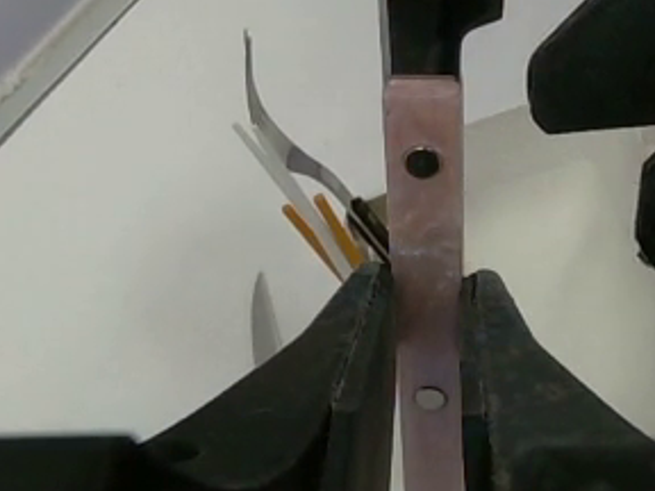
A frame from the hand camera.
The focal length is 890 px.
Going by depth from the camera, is the spot at pixel 467,1 the nearer one relative to the spot at pixel 278,64? Answer yes or no.
=> Yes
Report the depth value at the spot at pixel 30,235. Answer in cm.
=> 60.4
Please compare the spot at pixel 581,139 and the spot at pixel 144,37 and say which is nearer to the camera.
=> spot at pixel 581,139
Which one is more in the foreground, the spot at pixel 53,117 or the spot at pixel 542,383?
=> spot at pixel 542,383
